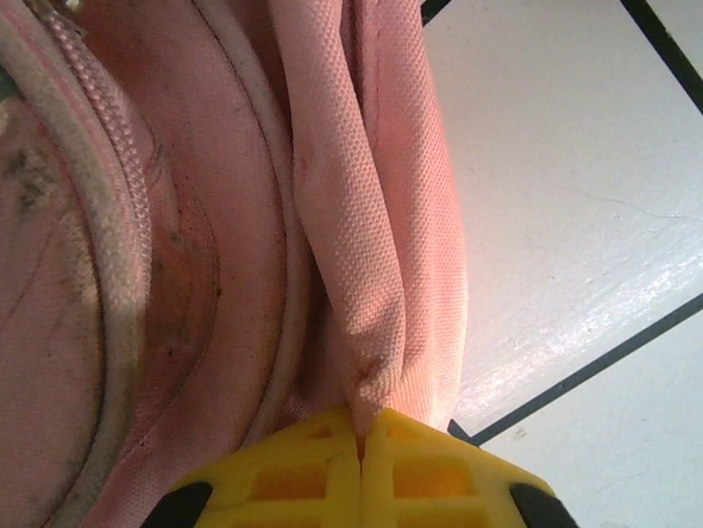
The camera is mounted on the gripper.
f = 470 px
Prompt: how far away is the zip track at (129,202) from the camera in this shot
Response: 89 mm

Prompt: how far away is pixel (476,346) from the camera in this shot
Response: 132 mm

Prompt: how far away is pixel (50,453) from the camera in this shot
Response: 98 mm

